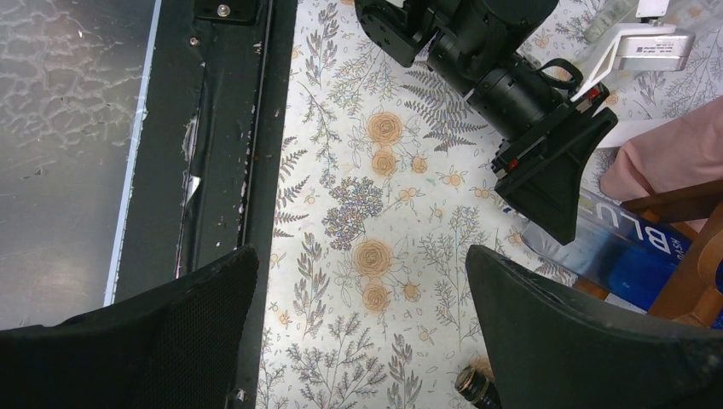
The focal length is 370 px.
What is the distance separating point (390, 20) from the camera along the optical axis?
304 mm

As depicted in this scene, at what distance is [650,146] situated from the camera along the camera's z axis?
0.350 metres

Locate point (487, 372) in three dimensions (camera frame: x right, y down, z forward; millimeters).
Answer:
(128, 172, 384)

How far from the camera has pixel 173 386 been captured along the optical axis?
0.085m

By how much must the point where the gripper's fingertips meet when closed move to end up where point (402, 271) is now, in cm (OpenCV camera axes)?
(4.1, 4.9, 24.7)

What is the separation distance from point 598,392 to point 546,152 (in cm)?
24.5

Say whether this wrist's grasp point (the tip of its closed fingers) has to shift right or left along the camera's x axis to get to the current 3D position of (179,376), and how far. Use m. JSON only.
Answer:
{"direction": "left", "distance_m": 0.044}

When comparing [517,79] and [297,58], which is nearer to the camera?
[517,79]

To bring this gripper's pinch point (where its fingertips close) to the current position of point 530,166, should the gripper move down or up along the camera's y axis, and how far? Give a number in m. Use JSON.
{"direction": "up", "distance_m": 0.051}

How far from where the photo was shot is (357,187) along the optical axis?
0.408m

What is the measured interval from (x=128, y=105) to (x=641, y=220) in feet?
1.772

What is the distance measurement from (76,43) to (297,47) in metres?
0.249

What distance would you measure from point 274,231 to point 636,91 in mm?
462

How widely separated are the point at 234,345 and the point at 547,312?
97mm

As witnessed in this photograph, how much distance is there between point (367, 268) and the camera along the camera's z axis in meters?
0.395

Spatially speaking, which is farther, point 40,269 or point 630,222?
point 40,269

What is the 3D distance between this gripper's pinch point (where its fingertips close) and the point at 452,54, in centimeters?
21.8

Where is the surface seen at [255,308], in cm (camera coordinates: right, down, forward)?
(-11.4, 10.4, 38.4)

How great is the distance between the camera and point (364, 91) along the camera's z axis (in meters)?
0.426

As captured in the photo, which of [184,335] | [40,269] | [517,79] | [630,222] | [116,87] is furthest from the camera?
[116,87]

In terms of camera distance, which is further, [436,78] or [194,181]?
[436,78]

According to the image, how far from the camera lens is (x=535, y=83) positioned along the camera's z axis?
0.285 m

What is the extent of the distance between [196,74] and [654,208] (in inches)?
20.09

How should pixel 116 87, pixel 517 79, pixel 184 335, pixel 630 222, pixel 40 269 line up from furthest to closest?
1. pixel 116 87
2. pixel 40 269
3. pixel 630 222
4. pixel 517 79
5. pixel 184 335

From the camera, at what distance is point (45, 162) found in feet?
1.286

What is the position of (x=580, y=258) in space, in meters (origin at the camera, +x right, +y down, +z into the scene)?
(0.216, 0.050, 0.367)

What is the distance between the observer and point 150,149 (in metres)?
0.399
